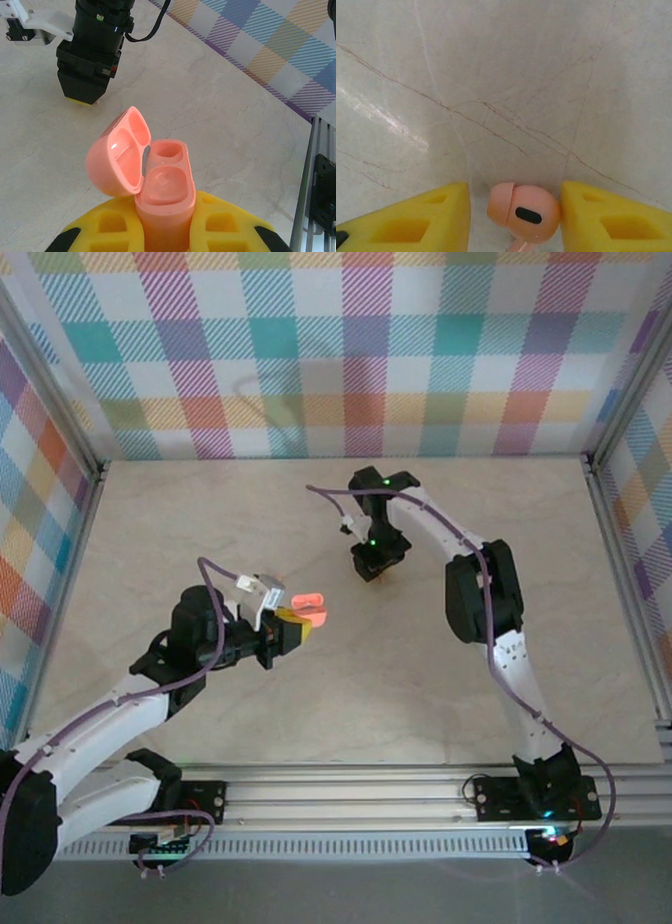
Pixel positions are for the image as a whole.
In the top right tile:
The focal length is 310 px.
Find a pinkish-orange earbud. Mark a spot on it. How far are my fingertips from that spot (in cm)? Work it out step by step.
Where the fingertips would meet: pixel (513, 198), depth ~ 9.3 cm
Pinkish-orange earbud: pixel (524, 212), depth ~ 8.4 cm
Forward = object depth - fingertip depth = 8.4 - 9.3 = -0.9 cm
Right of the fingertips ~ 0.3 cm
Down from the fingertips ~ 0.1 cm
Straight-line distance = sqrt(forward**2 + right**2 + down**2) = sqrt((-0.9)**2 + 0.3**2 + 0.1**2) = 1.0 cm
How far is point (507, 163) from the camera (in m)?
0.09
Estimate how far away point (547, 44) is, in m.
0.08
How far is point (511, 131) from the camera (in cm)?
8.9
